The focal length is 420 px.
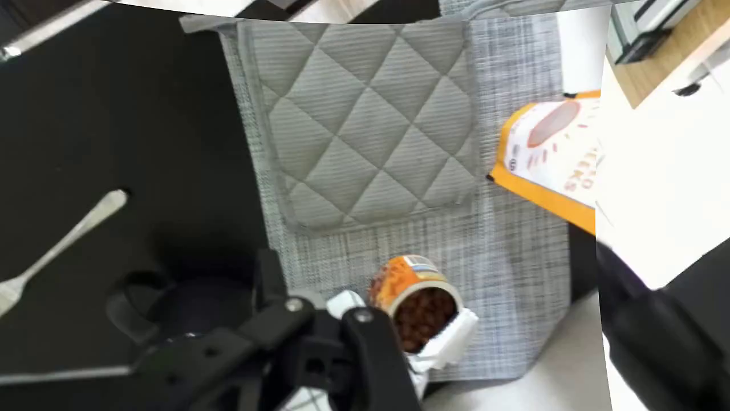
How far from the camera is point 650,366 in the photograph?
0.085 meters

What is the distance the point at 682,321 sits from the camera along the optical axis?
10.5cm

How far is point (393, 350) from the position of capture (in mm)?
86

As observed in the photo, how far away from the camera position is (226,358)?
0.090m

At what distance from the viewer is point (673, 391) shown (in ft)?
0.295

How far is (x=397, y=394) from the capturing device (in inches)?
3.11

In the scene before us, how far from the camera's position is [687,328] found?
0.094 metres

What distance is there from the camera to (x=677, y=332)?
9.3 cm
